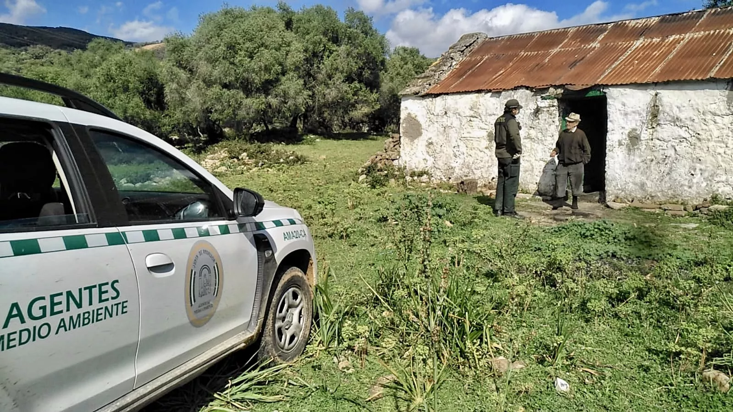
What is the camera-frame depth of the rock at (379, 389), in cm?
344.5
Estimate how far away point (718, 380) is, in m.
3.32
